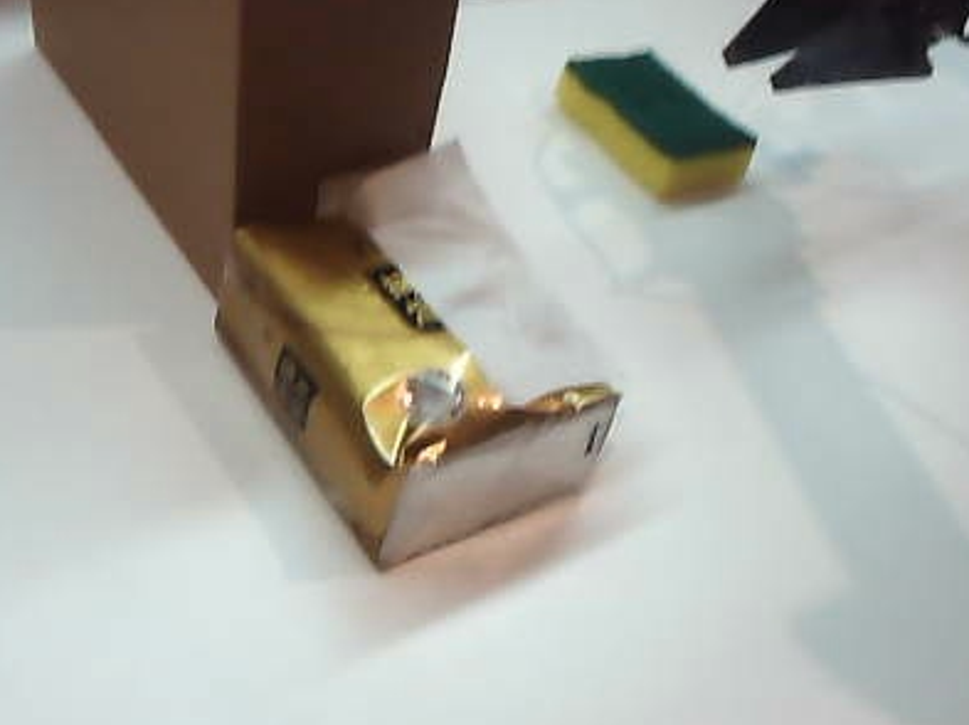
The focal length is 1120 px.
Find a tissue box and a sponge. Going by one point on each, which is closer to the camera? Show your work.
Tissue box: pixel (422, 454), depth ≈ 37.3 cm
Sponge: pixel (647, 117), depth ≈ 63.4 cm
Comparison: 37.3 < 63.4
Answer: tissue box
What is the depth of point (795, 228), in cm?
63.4
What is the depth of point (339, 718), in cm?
35.8
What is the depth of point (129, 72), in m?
0.487
